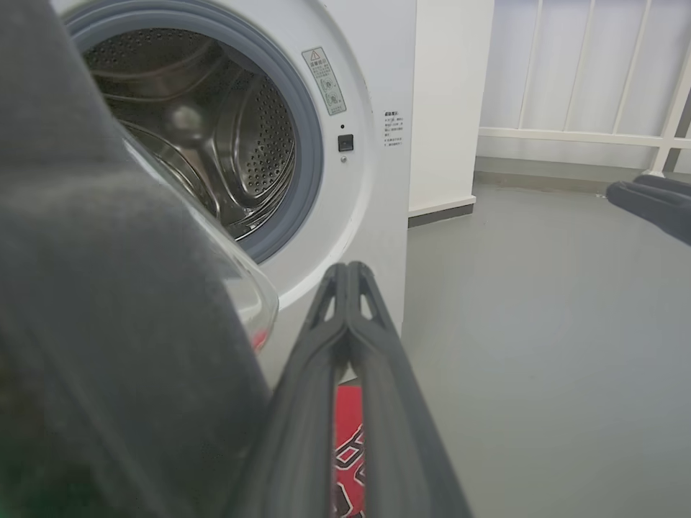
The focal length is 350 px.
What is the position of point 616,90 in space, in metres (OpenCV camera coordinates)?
(1.282, -0.801, 1.548)

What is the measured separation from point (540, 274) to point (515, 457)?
2.018 ft

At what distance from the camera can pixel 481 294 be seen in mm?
958

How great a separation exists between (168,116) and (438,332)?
0.759m

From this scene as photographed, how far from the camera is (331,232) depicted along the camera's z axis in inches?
21.22

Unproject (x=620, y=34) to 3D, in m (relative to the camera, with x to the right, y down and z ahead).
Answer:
(1.225, -1.002, 1.431)

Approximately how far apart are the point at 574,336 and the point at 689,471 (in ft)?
1.068

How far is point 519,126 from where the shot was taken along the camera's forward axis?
5.945 feet

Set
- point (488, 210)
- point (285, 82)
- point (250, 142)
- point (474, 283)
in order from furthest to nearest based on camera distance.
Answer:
point (488, 210) → point (474, 283) → point (250, 142) → point (285, 82)

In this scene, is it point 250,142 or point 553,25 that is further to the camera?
point 553,25

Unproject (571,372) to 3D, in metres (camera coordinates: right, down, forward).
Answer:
(0.471, 0.238, 0.714)

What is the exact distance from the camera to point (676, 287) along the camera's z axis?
929 mm

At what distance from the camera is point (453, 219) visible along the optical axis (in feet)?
4.571

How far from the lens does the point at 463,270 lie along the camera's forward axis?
42.21 inches

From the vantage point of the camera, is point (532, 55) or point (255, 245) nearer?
point (255, 245)

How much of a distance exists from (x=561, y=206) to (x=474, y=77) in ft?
2.311

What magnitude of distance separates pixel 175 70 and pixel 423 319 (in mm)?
761

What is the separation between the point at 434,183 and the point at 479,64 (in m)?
0.421

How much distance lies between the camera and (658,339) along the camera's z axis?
2.538 ft

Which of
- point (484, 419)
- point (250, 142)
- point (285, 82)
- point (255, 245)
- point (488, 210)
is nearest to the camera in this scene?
point (285, 82)

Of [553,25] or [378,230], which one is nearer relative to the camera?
[378,230]

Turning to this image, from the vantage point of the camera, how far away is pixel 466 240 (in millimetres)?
1227

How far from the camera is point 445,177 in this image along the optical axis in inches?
50.95
